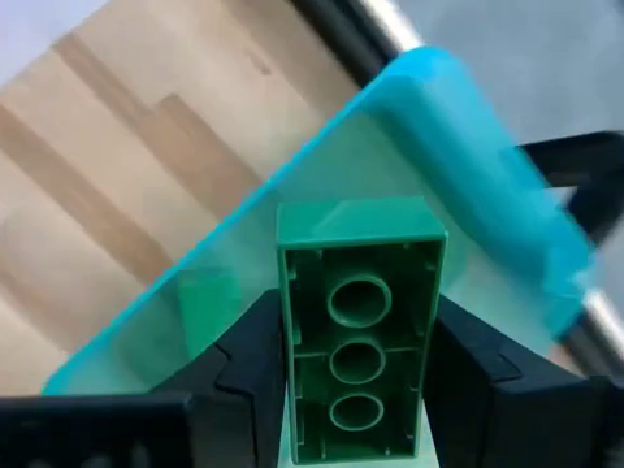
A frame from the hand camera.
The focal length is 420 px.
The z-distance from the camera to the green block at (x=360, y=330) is 3.4 inches.
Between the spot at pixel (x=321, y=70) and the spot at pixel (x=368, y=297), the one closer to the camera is the spot at pixel (x=368, y=297).
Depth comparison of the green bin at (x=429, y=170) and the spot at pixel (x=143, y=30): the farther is the green bin at (x=429, y=170).
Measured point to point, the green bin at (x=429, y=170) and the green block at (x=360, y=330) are 5.8 inches apart.
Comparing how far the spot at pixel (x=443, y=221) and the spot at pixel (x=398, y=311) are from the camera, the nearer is the spot at pixel (x=398, y=311).
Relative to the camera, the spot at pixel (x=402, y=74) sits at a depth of 6.4 inches.
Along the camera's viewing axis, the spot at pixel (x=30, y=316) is 7.0 inches out.
